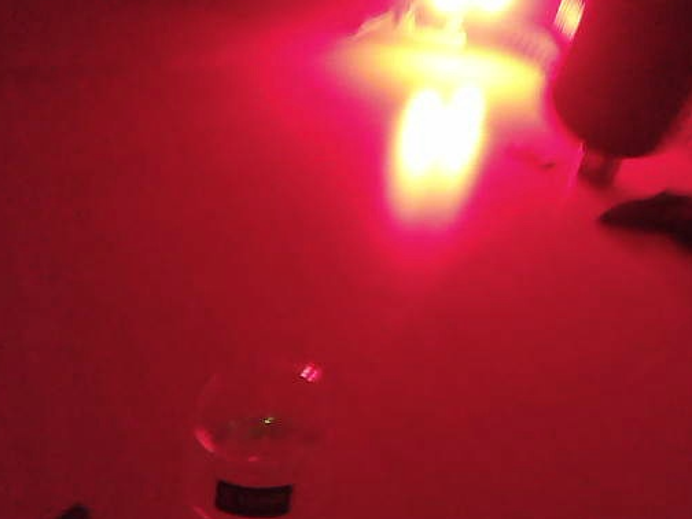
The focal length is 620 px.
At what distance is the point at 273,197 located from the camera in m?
0.886

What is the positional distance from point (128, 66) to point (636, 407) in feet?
3.492

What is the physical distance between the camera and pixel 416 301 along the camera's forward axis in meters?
0.717

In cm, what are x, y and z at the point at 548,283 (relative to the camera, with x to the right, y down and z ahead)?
(25.9, 3.0, 78.0)

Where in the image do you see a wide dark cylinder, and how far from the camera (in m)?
(641, 54), 0.227 m

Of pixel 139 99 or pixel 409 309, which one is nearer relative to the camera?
pixel 409 309

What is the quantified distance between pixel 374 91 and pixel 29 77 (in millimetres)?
629

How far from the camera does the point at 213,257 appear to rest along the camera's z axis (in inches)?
29.32

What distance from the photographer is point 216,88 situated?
1201 millimetres

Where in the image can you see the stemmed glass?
[253, 483]

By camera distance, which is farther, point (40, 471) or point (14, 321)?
point (14, 321)

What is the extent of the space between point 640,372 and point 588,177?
20.46 inches

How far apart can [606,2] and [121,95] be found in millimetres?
1017

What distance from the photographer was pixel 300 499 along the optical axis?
246 millimetres

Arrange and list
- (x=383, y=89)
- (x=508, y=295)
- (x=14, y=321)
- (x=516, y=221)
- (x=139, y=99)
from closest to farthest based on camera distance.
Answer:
(x=14, y=321) → (x=508, y=295) → (x=516, y=221) → (x=139, y=99) → (x=383, y=89)

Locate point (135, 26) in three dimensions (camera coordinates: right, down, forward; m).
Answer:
(-0.461, -0.511, 1.442)

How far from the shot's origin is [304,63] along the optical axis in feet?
4.636

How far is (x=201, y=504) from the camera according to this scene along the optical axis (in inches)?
10.10

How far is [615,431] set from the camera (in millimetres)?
574
